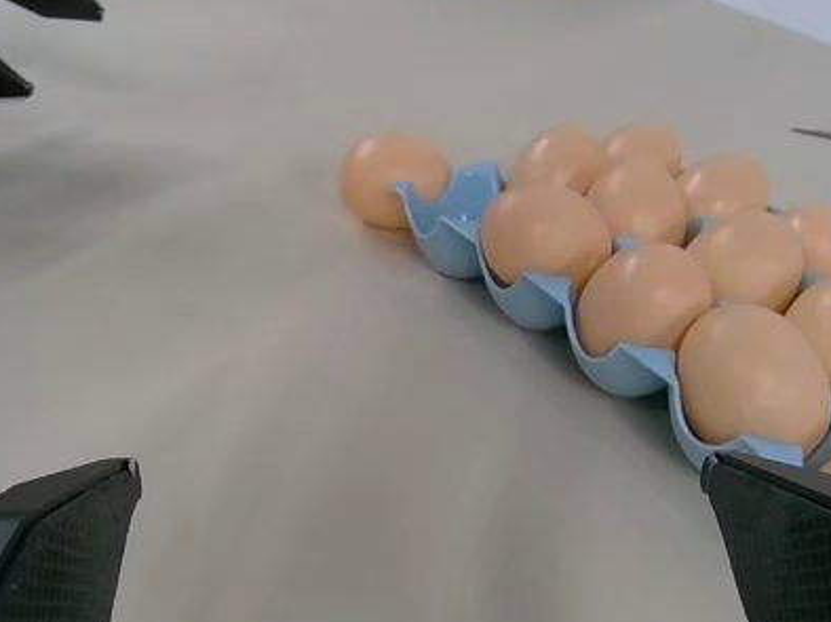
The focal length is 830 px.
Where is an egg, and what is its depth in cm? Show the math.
Location: (749, 374)
Endpoints: (677, 368), (830, 385)
Size in the image = √((830 − 677)² + (385 − 368)²) = 154 px
Actual size ≈ 4.5 cm
Distance from the camera = focal length × actual size ÷ size in the image = 830 × 4.5 ÷ 154 = 24.3 cm
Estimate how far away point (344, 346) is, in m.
0.309
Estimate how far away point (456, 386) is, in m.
0.295
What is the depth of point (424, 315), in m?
0.331
